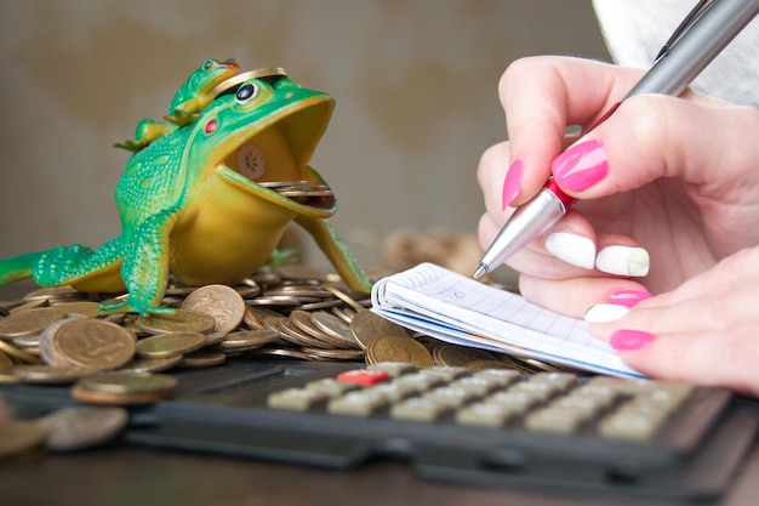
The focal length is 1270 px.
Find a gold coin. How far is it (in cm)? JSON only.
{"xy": [124, 387], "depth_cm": 25.5}
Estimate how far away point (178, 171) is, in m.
0.365
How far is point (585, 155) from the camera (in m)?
0.318
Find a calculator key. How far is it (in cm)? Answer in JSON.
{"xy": [555, 420], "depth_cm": 23.4}
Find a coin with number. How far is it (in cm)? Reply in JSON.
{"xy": [93, 344], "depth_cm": 29.1}
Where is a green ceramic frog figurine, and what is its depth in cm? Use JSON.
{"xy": [184, 102], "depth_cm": 37.5}
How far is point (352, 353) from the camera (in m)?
0.328
